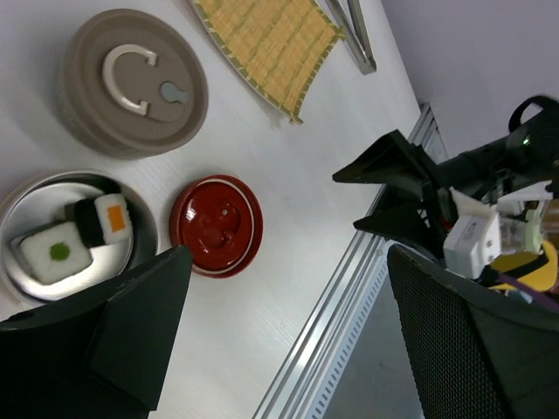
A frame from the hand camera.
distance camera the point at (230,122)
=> About 42 centimetres
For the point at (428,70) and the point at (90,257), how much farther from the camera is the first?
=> About 53 centimetres
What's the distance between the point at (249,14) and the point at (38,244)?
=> About 36 centimetres
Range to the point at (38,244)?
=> About 25 centimetres
